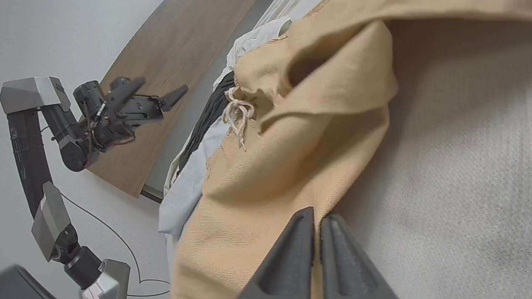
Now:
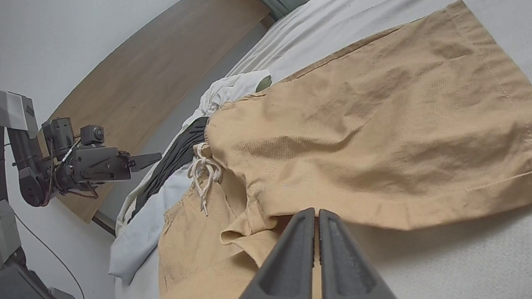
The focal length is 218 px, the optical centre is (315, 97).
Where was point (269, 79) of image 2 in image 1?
[290, 22]
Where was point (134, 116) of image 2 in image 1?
[166, 90]
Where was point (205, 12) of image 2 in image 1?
out of view
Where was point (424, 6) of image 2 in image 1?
out of view
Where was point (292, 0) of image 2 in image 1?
out of view
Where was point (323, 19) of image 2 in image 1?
out of view
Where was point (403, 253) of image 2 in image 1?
[439, 112]
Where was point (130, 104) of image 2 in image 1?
[160, 79]
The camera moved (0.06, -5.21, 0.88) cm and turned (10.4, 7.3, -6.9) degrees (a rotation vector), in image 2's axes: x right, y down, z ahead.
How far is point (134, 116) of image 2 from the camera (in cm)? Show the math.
Match in image 1: (166, 90)
Lens distortion: too large to triangulate
Depth by eye ≈ 75.8 cm
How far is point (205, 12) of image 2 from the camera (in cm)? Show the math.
Match in image 1: out of view, so can't triangulate
Depth by eye ≈ 108.6 cm
